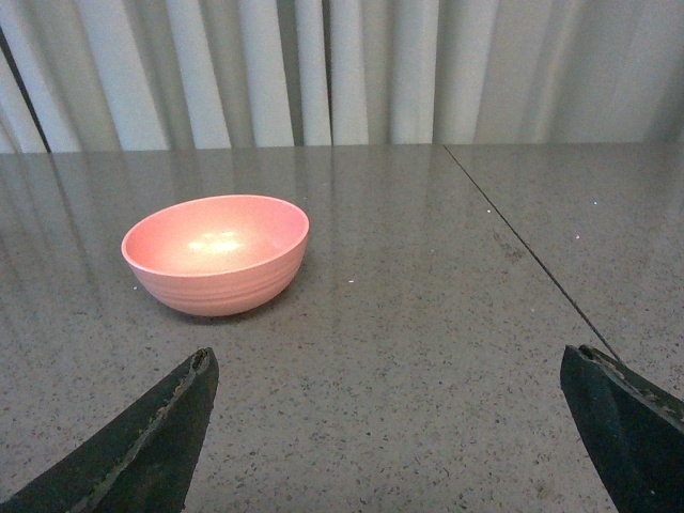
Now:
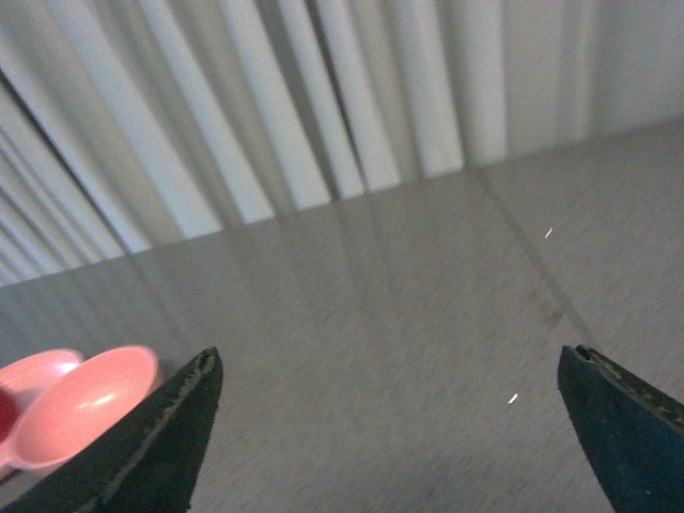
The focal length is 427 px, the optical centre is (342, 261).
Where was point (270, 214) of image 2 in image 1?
[226, 144]
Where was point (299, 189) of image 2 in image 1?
[263, 125]
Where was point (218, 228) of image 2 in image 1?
[164, 146]
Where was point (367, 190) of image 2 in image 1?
[333, 142]
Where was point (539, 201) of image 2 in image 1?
[503, 176]
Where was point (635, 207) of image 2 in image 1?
[590, 193]
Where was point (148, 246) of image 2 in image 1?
[74, 148]
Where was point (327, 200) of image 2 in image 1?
[290, 143]
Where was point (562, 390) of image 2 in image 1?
on the gripper
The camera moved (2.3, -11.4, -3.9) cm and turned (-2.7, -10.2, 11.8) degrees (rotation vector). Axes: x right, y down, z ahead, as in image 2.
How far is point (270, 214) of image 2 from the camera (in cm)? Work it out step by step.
Same point in image 1: (226, 144)
Lens distortion: small
Corrected for the turn = (226, 144) rotated by (2.7, 10.2, -11.8) degrees = (280, 145)
Parallax in y = 145 - 214 = -69 px
Pixels from centre = 145 - 261 = -116 px
Depth = (focal length * move down - pixels from centre * move ahead) / parallax = (427 * (-11.4) - (-116) * (-3.9)) / (-69) = (-4867.8 - 452.4) / (-69) = -5320.2 / (-69) = 77.1 cm
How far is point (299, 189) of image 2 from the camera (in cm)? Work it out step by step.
Same point in image 1: (263, 125)
Lens distortion: small
Corrected for the turn = (263, 125) rotated by (2.7, 10.2, -11.8) degrees = (311, 117)
Parallax in y = 117 - 189 = -72 px
Pixels from centre = 117 - 261 = -144 px
Depth = (focal length * move down - pixels from centre * move ahead) / parallax = (427 * (-11.4) - (-144) * (-3.9)) / (-72) = (-4867.8 - 561.6) / (-72) = -5429.4 / (-72) = 75.4 cm
